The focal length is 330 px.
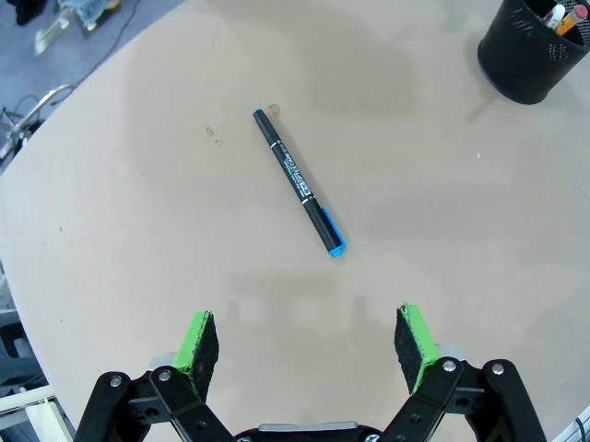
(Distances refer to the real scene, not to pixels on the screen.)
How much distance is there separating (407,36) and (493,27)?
0.08 m

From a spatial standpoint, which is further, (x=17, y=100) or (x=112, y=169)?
(x=17, y=100)

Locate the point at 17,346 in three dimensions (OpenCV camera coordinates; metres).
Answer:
(-1.464, 0.640, 1.233)

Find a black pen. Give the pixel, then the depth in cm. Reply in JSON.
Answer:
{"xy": [297, 180], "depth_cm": 24.5}

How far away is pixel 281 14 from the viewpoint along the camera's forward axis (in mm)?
275

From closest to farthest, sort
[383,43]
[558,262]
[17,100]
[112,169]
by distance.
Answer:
[558,262]
[383,43]
[112,169]
[17,100]

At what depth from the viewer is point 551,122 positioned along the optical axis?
0.23 meters

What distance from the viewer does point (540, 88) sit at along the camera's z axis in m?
0.21

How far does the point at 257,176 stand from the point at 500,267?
0.672 feet

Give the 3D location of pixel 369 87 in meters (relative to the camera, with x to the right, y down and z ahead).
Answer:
(0.061, -0.113, 0.255)

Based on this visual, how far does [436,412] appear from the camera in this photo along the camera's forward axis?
0.08 metres

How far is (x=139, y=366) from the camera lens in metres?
0.26

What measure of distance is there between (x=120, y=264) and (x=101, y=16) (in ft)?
6.44

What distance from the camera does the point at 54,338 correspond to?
0.28 meters

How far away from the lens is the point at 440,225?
236 mm

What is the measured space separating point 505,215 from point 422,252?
7.7 cm

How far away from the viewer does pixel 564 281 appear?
213 mm

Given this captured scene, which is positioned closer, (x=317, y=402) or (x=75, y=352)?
(x=317, y=402)
